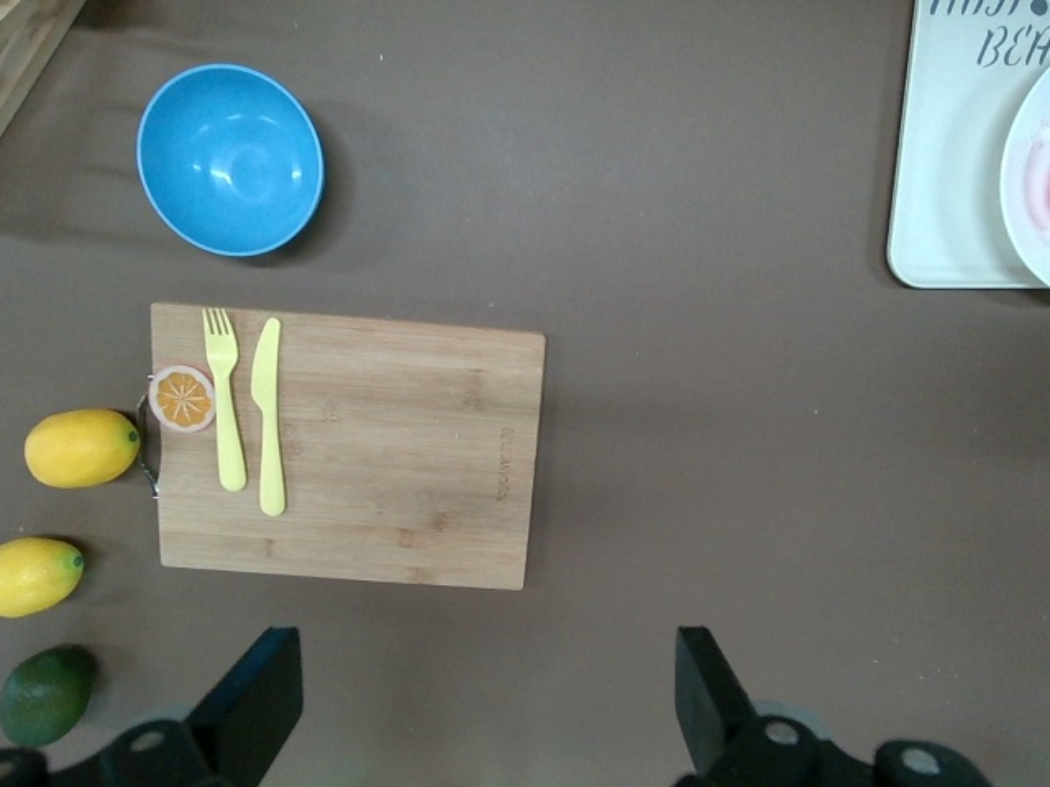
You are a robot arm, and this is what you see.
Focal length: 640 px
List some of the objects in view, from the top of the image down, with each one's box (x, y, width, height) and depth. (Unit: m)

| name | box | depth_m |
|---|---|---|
| white tray | [888, 0, 162, 289] | 0.525 |
| blue bowl | [138, 64, 185, 192] | 0.501 |
| wooden cutting board | [151, 303, 394, 286] | 0.557 |
| yellow fork | [203, 308, 43, 184] | 0.527 |
| yellow knife | [251, 318, 34, 198] | 0.557 |
| orange slice | [149, 366, 66, 67] | 0.537 |
| yellow lemon | [25, 408, 114, 81] | 0.505 |
| yellow lemon | [0, 536, 84, 82] | 0.534 |
| green avocado | [0, 644, 97, 104] | 0.550 |

